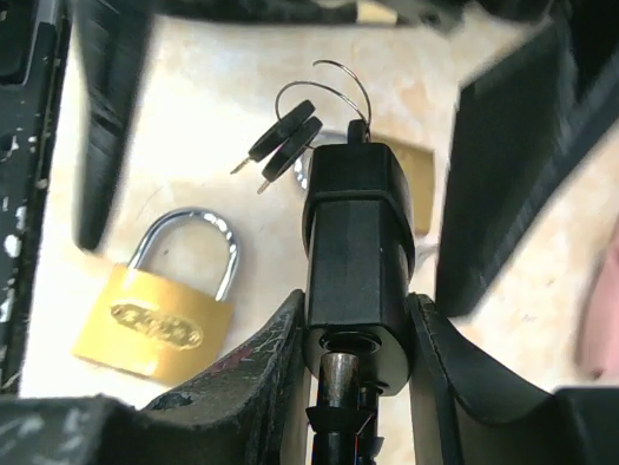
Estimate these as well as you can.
Question: Could you figure out which of the spot at pixel 353,12 and the spot at pixel 67,82 is farther away?
Answer: The spot at pixel 353,12.

Question: What depth would a depth sensor at the camera report for the spot at pixel 212,459? I need it in cm.
Answer: 5.0 centimetres.

Question: What's the depth of the spot at pixel 225,229 in this frame? I need it in cm.
Answer: 31.6 centimetres.

